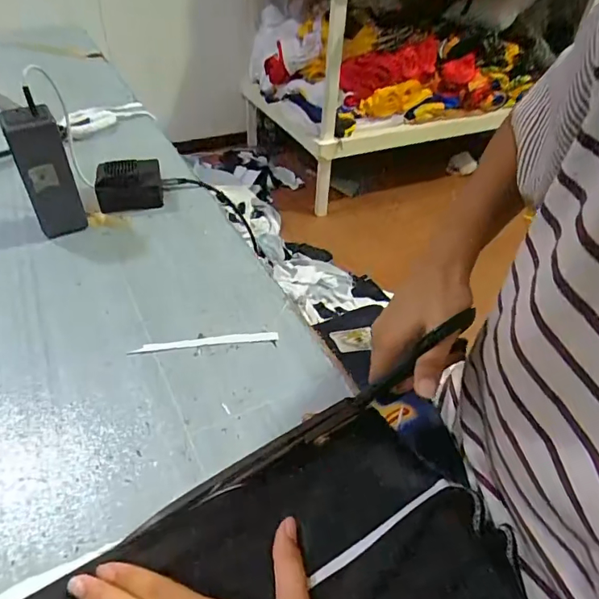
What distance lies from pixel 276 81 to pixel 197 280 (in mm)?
1441

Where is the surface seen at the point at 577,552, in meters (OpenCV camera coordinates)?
(0.163, 0.149, 0.285)

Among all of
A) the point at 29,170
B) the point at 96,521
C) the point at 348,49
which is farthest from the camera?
the point at 348,49

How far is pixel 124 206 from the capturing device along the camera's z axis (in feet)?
1.96

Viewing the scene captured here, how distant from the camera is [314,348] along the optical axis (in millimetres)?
430

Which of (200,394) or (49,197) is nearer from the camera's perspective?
(200,394)

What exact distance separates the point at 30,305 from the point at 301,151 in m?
1.83

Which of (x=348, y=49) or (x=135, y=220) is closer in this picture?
(x=135, y=220)

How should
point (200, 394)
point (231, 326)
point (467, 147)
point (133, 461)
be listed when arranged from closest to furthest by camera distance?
point (133, 461), point (200, 394), point (231, 326), point (467, 147)

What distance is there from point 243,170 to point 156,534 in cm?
185.3

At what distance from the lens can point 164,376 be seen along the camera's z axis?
1.328ft

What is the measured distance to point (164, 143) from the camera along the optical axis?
31.22 inches

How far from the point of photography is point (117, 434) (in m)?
0.36

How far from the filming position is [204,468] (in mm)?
348

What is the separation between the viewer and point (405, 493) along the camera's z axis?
0.33 meters

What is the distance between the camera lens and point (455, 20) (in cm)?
167.9

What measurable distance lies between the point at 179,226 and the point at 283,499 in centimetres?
35.6

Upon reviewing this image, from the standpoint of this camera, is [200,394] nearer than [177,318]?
Yes

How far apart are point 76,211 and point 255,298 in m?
0.23

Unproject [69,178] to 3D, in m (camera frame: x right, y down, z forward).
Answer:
(-0.242, -0.127, 0.505)

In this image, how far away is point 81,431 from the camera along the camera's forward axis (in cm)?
36.2

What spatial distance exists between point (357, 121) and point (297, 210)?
424mm

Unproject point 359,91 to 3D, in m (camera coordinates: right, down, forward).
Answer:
(0.204, -0.714, 1.665)
